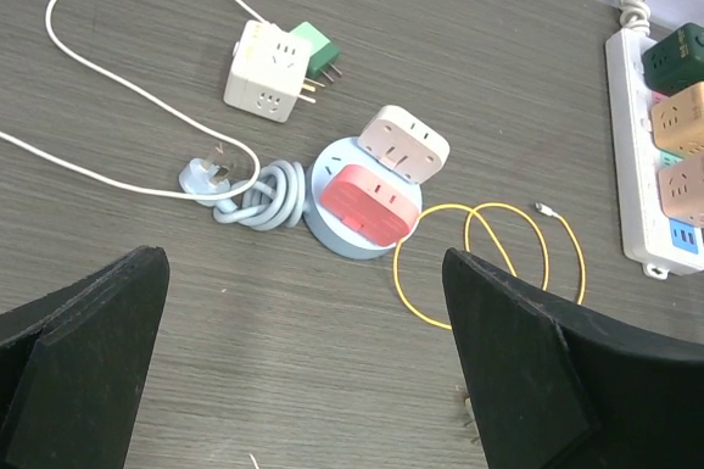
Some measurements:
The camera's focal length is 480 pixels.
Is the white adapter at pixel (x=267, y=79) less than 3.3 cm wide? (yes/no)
no
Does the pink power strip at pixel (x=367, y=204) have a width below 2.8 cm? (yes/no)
no
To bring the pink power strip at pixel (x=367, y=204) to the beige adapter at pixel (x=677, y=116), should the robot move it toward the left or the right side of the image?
right
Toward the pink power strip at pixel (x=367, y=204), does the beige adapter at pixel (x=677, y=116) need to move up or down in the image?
down
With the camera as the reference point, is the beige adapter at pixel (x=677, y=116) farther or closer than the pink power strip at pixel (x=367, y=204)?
farther
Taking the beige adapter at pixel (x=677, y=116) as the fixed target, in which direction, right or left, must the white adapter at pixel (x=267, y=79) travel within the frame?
right
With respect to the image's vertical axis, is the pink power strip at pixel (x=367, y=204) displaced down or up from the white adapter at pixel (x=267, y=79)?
down
